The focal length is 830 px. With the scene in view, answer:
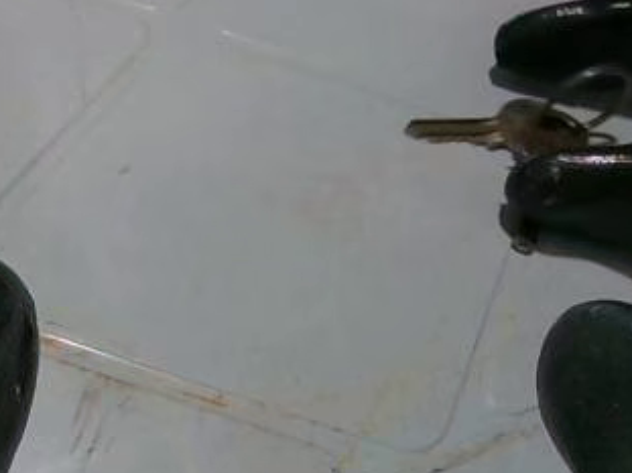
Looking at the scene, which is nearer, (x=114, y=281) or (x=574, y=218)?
(x=114, y=281)

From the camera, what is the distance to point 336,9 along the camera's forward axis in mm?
249

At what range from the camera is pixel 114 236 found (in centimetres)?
17.9

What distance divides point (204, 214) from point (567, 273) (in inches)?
3.41

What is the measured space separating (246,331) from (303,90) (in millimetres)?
79

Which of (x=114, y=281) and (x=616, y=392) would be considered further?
(x=114, y=281)

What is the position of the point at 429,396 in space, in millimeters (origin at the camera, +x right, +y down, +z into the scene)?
(23, 33, 170)

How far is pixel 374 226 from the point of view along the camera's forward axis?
0.645 ft

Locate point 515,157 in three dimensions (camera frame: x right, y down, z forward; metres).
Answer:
(0.052, -0.020, 0.221)

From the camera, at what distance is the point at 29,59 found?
0.208 metres

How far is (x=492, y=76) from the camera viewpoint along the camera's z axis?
0.243 metres

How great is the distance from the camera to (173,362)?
0.162 m

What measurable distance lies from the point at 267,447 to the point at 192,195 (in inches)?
2.53

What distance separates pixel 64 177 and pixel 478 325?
99 millimetres

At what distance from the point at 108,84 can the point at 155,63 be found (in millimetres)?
15

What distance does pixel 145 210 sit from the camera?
18.5 cm

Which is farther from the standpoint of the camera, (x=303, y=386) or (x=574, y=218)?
(x=574, y=218)

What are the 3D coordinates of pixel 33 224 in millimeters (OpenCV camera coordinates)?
(-62, -3, 176)

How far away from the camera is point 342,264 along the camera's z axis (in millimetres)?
187

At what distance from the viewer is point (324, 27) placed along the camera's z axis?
0.795 ft

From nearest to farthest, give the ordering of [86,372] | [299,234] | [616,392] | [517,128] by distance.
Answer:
[616,392], [86,372], [299,234], [517,128]

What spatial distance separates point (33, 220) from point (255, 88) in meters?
0.072

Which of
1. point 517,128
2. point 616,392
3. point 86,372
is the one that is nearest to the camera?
point 616,392
